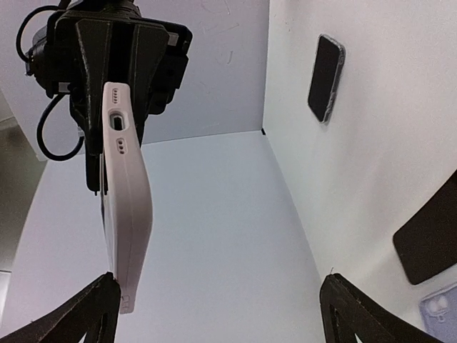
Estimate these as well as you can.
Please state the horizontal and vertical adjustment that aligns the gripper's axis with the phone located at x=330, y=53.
right 17.3 centimetres and up 10.9 centimetres

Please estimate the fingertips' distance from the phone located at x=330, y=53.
37.5 centimetres

